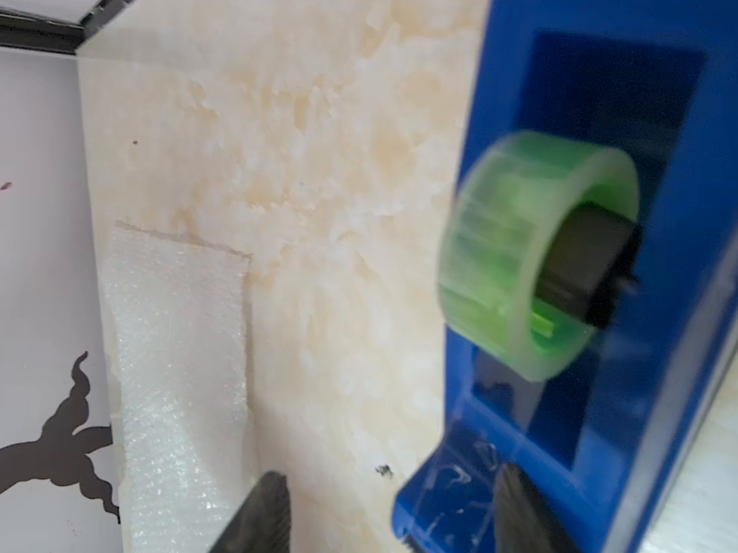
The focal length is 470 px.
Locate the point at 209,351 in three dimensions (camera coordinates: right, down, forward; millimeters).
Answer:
(-122, 52, 377)

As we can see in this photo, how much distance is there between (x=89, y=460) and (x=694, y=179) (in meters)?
0.836

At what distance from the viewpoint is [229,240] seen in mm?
343

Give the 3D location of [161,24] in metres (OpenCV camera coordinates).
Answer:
(-0.171, -0.197, 0.384)

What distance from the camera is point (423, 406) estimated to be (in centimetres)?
22.2

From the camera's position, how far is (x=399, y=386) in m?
0.233

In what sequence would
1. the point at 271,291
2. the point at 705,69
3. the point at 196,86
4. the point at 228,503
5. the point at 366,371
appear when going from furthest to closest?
the point at 228,503, the point at 196,86, the point at 271,291, the point at 366,371, the point at 705,69

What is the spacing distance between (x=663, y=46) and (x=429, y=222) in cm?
13.1

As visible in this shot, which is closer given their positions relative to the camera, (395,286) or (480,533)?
(480,533)

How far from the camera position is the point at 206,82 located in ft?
1.107

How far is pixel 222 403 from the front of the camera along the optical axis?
1.215 ft

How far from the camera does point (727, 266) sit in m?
0.077

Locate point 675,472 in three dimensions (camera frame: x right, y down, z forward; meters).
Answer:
(0.091, 0.054, 0.139)

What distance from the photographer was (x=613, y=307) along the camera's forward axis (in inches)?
3.46

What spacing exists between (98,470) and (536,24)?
0.835 meters

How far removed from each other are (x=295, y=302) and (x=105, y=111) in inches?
15.18

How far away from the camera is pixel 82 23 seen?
607mm

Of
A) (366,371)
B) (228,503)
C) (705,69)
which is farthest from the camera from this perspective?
(228,503)

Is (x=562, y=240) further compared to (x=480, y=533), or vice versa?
(x=480, y=533)

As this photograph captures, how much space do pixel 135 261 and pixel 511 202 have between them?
47.5 cm

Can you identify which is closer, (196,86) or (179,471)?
(196,86)

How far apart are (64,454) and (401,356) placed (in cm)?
67.5

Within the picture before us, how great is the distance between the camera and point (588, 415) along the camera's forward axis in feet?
0.329
